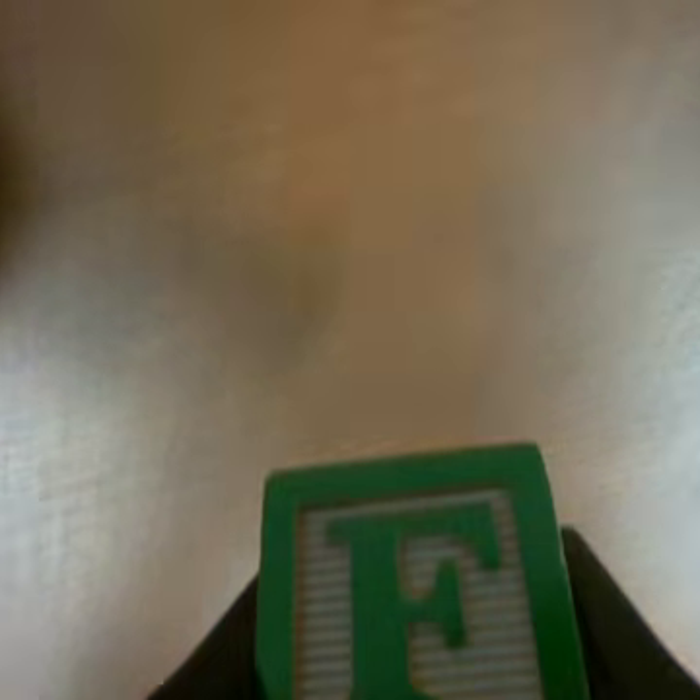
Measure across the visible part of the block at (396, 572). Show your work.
Real span: about 3.3 cm
Endpoints: (261, 572), (564, 572)
Span in pixels = 564 - 261 = 303 px
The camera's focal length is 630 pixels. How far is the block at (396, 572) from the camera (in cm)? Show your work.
Depth = focal length * real span / span in pixels = 630 * 3.3 / 303 = 6.9 cm
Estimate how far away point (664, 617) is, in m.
0.188
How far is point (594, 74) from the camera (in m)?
0.100
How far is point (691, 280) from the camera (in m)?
0.123
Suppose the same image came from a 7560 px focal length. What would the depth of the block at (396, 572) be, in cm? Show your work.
Depth = focal length * real span / span in pixels = 7560 * 3.3 / 303 = 82.3 cm
